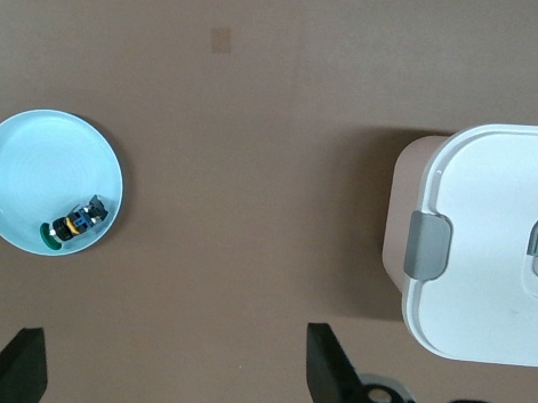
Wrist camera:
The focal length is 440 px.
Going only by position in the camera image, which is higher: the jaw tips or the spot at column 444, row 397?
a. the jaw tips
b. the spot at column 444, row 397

a. the jaw tips

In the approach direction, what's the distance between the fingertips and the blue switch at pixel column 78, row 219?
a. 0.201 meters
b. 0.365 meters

b. 0.365 meters

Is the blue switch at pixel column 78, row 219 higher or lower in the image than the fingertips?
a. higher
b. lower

a. higher

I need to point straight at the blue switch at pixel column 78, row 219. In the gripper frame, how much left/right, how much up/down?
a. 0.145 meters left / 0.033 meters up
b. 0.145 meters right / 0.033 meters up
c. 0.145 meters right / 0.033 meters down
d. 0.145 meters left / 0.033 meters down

d. 0.145 meters left / 0.033 meters down

